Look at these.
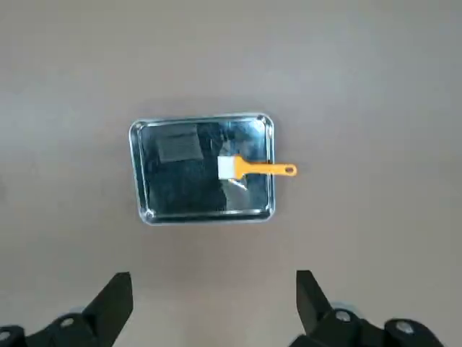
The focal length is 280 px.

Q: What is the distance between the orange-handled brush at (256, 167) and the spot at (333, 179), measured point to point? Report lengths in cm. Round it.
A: 15 cm.
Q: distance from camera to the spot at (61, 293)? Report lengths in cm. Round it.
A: 62 cm.
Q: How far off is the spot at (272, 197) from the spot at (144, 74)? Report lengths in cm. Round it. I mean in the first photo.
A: 33 cm.
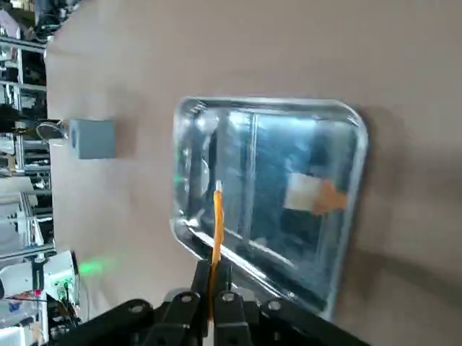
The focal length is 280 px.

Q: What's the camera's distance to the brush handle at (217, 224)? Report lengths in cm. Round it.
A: 20 cm.
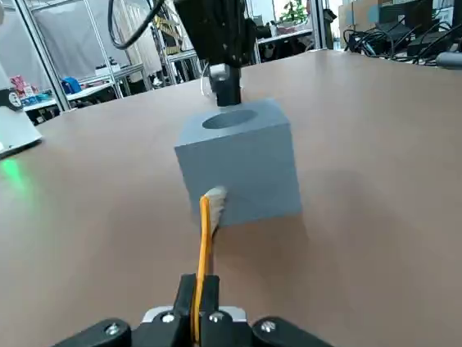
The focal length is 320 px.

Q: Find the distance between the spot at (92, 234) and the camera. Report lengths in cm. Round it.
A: 31 cm.
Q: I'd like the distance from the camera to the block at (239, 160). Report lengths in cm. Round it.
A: 25 cm.
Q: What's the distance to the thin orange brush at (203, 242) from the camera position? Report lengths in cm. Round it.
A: 16 cm.
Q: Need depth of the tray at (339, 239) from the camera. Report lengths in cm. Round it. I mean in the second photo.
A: 23 cm.
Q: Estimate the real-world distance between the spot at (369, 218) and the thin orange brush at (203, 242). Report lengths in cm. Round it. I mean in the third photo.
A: 15 cm.
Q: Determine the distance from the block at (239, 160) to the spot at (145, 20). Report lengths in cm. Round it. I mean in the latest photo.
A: 18 cm.
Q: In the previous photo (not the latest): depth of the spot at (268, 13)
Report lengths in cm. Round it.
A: 28 cm.
